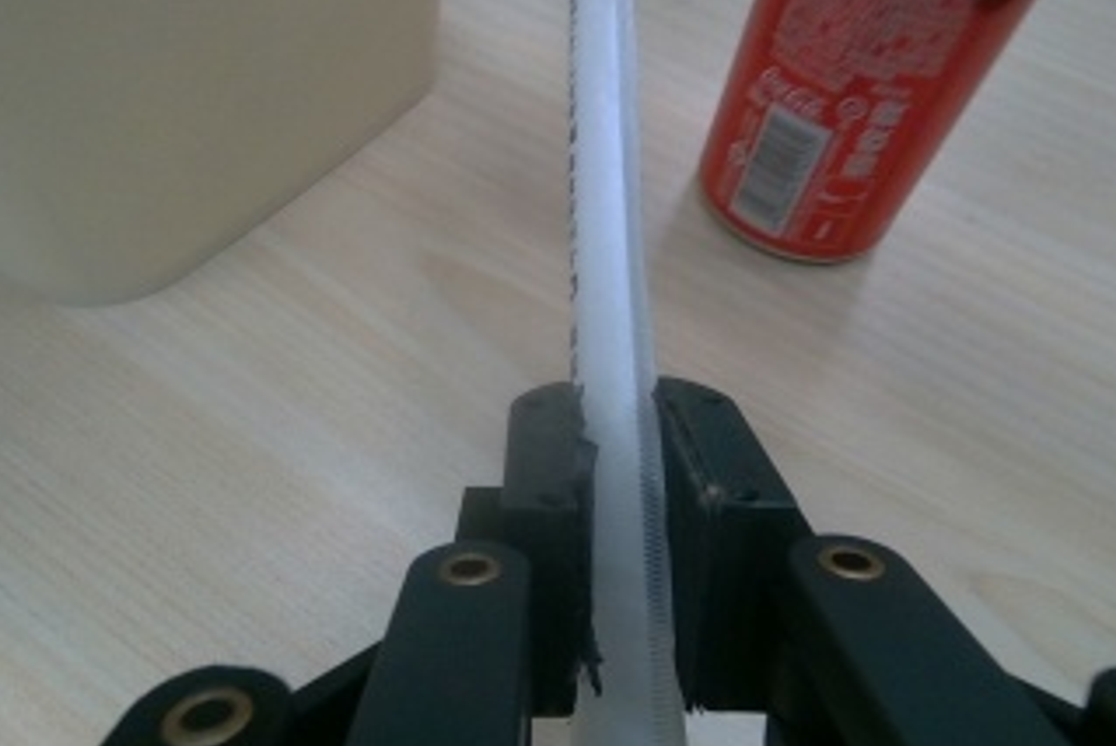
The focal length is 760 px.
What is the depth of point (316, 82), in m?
0.18
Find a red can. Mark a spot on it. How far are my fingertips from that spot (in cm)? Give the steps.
Where the fingertips would meet: at (604, 433), depth ≈ 11.2 cm
Red can: at (872, 43), depth ≈ 15.5 cm
Ahead = object depth - fingertip depth = 15.5 - 11.2 = 4.3 cm
Right of the fingertips ≈ 5.8 cm
Down from the fingertips ≈ -7.7 cm
Distance = √(ahead² + right² + down²) = √(4.3² + 5.8² + (-7.7)²) = 10.6 cm
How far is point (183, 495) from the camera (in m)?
0.15
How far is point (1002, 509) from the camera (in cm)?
17.3
